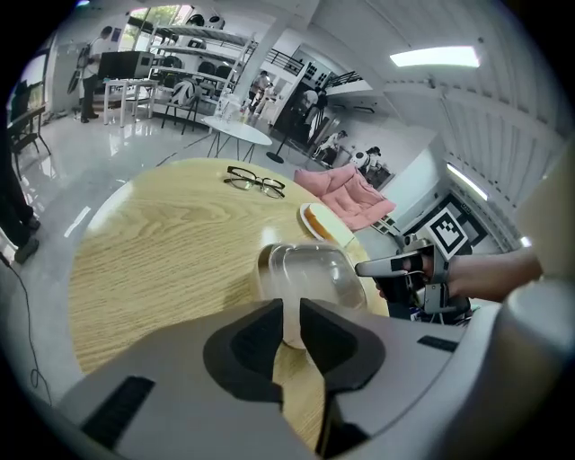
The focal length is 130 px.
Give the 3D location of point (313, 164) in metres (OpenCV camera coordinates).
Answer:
(0.634, -1.781, 3.399)

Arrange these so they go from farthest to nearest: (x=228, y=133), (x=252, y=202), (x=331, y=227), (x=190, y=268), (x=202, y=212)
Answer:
(x=228, y=133)
(x=331, y=227)
(x=252, y=202)
(x=202, y=212)
(x=190, y=268)

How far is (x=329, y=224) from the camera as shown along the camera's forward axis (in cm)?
31.0

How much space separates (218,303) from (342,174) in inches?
56.35

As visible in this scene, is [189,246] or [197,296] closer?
[197,296]

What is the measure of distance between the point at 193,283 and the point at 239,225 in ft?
0.357

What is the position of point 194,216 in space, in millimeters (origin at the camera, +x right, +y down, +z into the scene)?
(-137, -22, 172)

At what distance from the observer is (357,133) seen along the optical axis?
3442mm

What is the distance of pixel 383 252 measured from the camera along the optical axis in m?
2.599

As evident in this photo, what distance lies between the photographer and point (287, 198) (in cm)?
34.5

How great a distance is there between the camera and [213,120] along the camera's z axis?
64.6 centimetres

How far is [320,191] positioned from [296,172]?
339 millimetres

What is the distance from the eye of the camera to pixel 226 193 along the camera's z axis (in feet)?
0.778

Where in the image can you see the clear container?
(314, 275)

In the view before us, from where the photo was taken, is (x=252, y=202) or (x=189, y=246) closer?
(x=189, y=246)

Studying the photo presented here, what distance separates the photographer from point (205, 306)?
11.7 centimetres

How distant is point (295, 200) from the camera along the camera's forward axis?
0.361 meters

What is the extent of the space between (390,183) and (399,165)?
495mm
